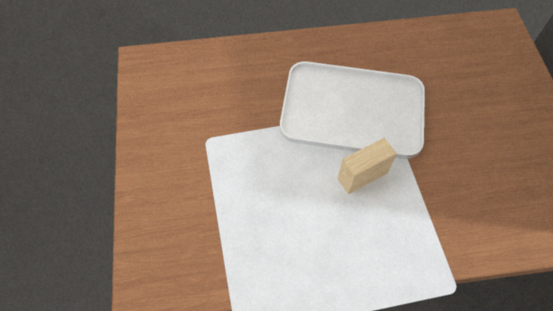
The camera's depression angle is 61 deg.
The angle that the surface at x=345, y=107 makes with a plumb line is 90 deg.
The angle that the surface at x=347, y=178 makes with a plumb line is 0 deg.
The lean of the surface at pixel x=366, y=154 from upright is 90 deg.
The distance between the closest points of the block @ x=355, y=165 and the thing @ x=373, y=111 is 0.7 cm.
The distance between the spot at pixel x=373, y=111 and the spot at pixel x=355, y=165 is 16.9 cm.
